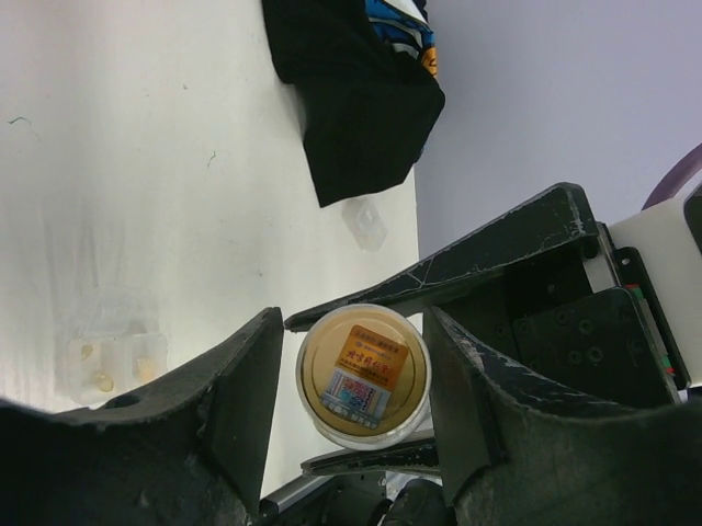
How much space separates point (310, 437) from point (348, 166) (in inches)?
11.57

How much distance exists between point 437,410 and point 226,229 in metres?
0.29

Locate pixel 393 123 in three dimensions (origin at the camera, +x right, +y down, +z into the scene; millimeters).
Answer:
(40, -155, 477)

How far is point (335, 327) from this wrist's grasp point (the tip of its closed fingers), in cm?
2.5

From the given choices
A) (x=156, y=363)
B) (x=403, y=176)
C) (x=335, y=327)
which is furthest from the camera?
(x=403, y=176)

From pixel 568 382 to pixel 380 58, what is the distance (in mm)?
440

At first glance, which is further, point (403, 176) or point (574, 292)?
point (403, 176)

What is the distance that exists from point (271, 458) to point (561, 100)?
0.59 m

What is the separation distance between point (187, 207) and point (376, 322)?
267 mm

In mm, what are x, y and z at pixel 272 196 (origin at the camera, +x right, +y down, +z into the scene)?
(-83, -64, 418)

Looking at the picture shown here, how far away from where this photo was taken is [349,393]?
120mm

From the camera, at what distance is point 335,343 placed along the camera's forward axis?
0.406ft

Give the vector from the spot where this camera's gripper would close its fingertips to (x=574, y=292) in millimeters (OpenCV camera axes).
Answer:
(82, -8, 6)

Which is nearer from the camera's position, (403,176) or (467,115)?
(403,176)

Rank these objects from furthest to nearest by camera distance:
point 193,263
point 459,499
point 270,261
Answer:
1. point 270,261
2. point 193,263
3. point 459,499

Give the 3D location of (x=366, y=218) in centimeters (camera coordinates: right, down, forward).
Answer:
(1.1, -5.3, 52.0)

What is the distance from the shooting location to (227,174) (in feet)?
1.23

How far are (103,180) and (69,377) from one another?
132mm

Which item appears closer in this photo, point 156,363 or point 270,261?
point 156,363

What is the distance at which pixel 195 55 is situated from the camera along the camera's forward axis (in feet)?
1.16

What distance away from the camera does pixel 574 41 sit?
1.914 ft

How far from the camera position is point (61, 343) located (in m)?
0.27

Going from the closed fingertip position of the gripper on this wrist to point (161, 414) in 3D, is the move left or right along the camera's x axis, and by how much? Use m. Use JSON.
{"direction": "left", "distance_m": 0.027}

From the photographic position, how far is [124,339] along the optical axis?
29.6 centimetres

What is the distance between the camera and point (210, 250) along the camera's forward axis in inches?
14.06

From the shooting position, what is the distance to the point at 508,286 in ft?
0.57

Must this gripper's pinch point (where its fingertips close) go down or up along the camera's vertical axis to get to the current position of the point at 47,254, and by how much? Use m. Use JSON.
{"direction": "up", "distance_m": 0.024}
